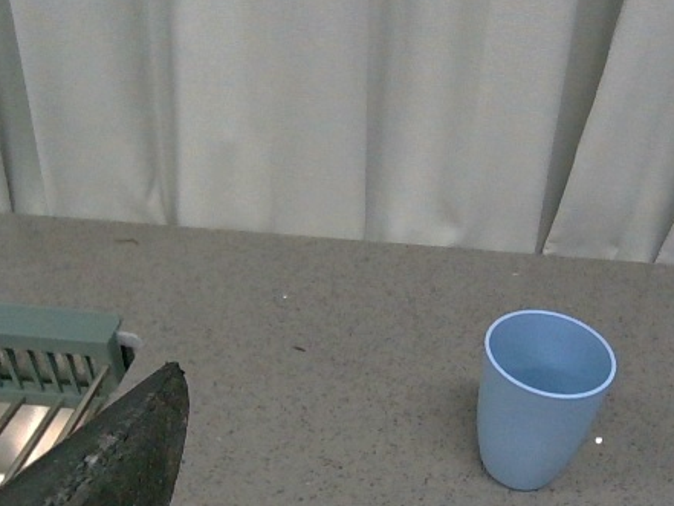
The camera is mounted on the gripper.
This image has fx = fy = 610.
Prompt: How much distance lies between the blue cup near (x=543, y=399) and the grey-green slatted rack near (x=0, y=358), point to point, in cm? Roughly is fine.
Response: 44cm

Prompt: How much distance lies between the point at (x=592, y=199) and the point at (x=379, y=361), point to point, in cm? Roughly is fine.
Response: 29cm

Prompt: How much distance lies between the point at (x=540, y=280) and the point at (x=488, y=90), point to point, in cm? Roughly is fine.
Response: 20cm

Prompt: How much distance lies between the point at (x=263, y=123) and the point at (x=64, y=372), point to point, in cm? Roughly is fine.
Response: 29cm

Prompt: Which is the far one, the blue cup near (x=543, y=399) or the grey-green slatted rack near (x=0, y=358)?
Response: The grey-green slatted rack

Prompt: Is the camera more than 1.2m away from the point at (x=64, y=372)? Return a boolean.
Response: False

